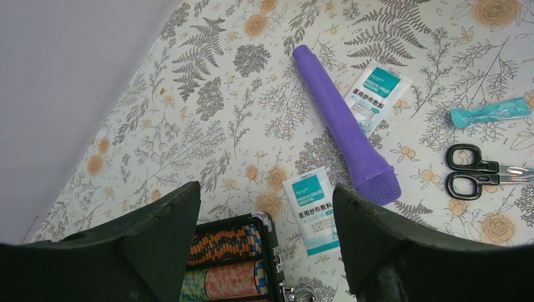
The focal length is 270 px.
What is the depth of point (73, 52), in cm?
42.5
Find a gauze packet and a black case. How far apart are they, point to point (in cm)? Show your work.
Gauze packet: pixel (312, 211), depth ≈ 34.5 cm
Black case: pixel (272, 257), depth ≈ 31.7 cm
Offset in the image plane ≈ 7.0 cm
Depth offset = 34.5 - 31.7 = 2.8 cm
Straight-line distance = √(offset in the image plane² + depth offset²) = √(7.0² + 2.8²) = 7.5 cm
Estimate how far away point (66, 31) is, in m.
0.404
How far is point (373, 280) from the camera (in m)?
0.090
